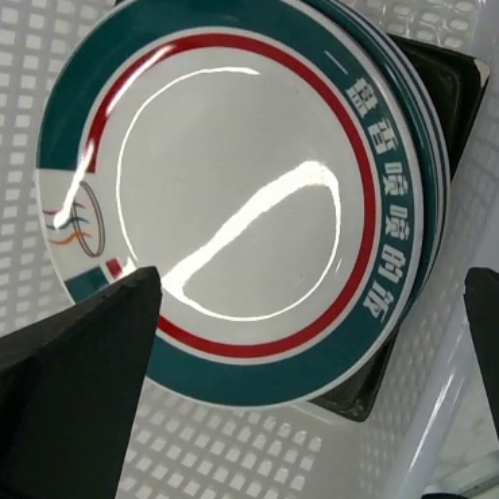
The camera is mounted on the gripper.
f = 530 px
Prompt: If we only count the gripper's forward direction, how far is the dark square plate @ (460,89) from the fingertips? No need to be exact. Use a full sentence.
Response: In the pointing direction, the distance still to close between the jaws and the dark square plate @ (460,89) is 12 cm.

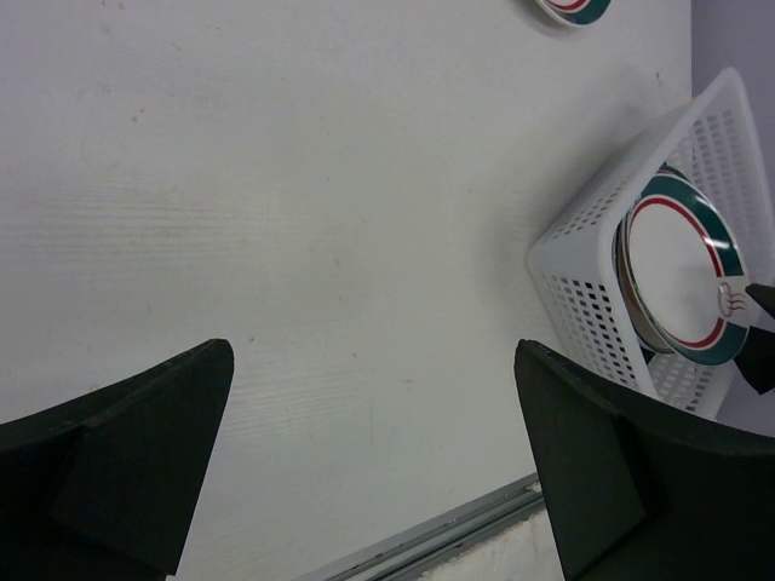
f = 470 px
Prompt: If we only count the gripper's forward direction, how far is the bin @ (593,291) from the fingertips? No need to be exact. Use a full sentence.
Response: In the pointing direction, the distance still to close between the jaws and the bin @ (593,291) is 15 cm.

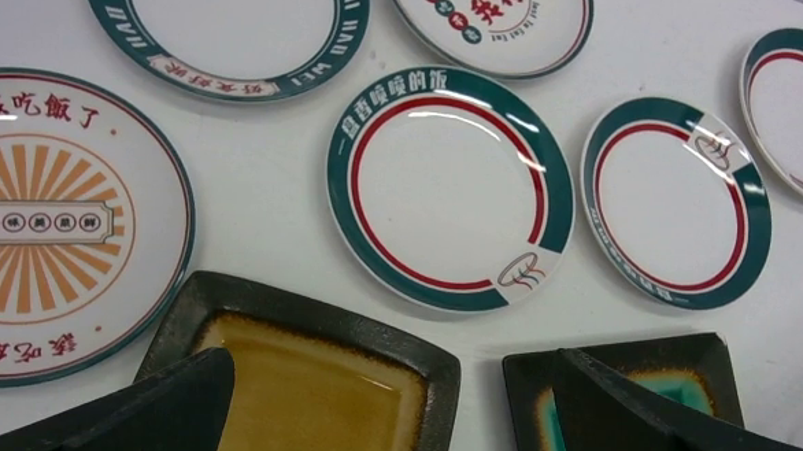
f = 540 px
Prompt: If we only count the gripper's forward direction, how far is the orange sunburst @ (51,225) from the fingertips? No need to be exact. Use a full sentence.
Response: In the pointing direction, the distance still to close between the jaws and the orange sunburst @ (51,225) is 16 cm.

